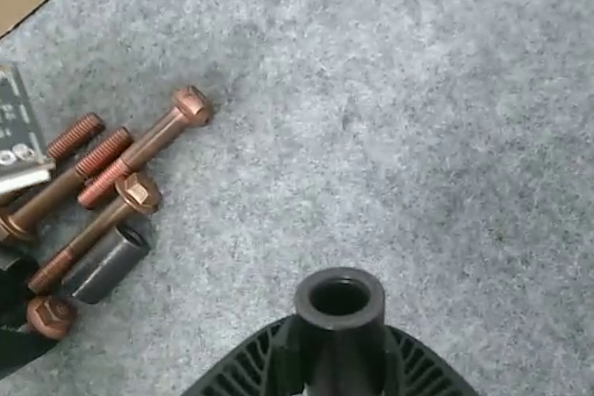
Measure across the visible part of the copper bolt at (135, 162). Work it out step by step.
Actual size ~ 7.5 cm
Edges: (89, 208), (203, 95)
Apparent size = sqrt((203 - 89)**2 + (208 - 95)**2) = 161 px
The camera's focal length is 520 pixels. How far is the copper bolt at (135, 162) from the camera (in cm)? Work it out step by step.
Distance from the camera = focal length * actual size / apparent size = 520 * 7.5 / 161 = 24.2 cm
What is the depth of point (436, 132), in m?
0.220
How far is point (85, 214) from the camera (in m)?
0.246
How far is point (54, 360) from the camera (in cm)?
23.8
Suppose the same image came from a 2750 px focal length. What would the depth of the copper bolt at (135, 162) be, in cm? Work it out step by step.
Distance from the camera = focal length * actual size / apparent size = 2750 * 7.5 / 161 = 128.1 cm
